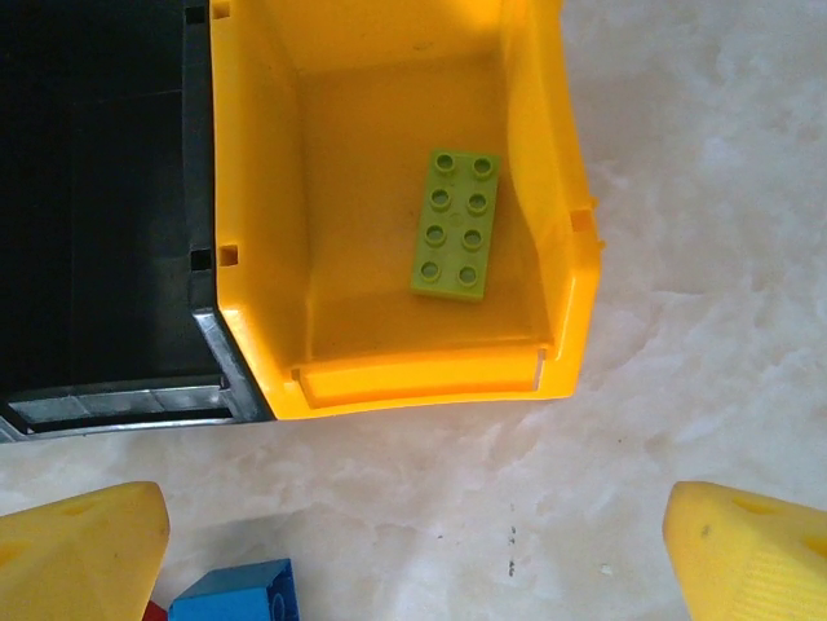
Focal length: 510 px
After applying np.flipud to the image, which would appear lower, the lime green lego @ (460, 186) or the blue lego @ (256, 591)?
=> the lime green lego
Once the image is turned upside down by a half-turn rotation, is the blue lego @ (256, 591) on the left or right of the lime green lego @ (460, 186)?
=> right
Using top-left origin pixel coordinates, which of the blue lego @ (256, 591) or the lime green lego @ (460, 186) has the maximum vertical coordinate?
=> the blue lego
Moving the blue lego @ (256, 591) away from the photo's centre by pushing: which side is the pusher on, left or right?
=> right
